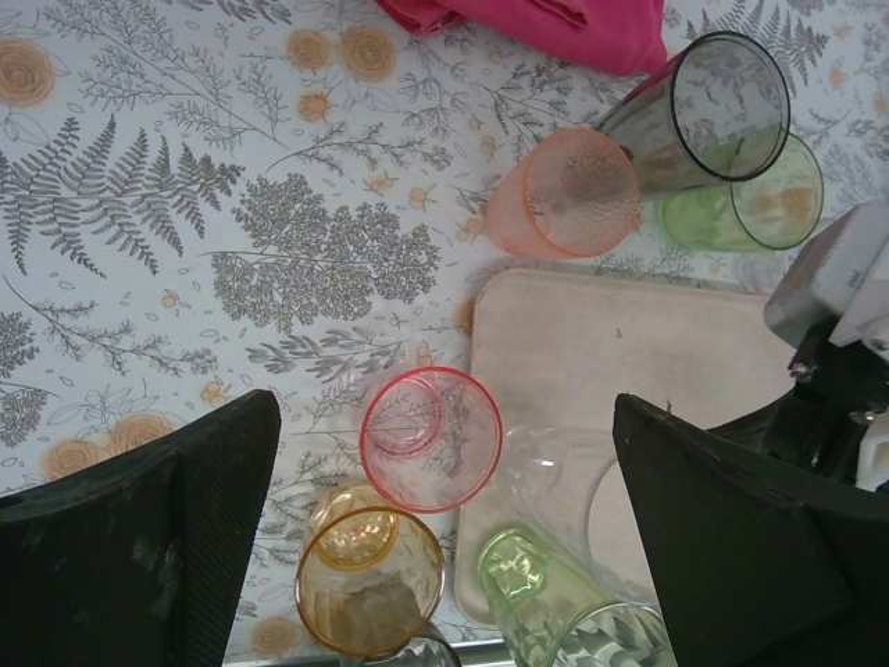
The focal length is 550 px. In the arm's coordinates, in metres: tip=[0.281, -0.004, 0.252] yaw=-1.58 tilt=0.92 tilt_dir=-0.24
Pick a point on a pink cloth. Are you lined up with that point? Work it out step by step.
Pink cloth: at (609, 35)
Going straight down, the gripper lands at: (350, 368)
Offset right in the image ≈ 0.188 m
Offset up in the image ≈ 0.248 m
Image right, in the arm's axes = (cos(yaw), sin(yaw)) = (cos(-1.58), sin(-1.58)) = (-0.009, -1.000)
Image up, in the arm's axes = (-sin(yaw), cos(yaw)) = (1.000, -0.009)
Move = offset right · image right + offset up · image up = 0.188 · (-0.009, -1.000) + 0.248 · (1.000, -0.009) = (0.246, -0.190) m
New position = tip + move = (0.281, -0.004) + (0.246, -0.190) = (0.527, -0.194) m
Length of the move = √(0.246² + (-0.190)²) = 0.311 m
Lined up (within 0.02 m)? 0.311 ≥ 0.02, so no
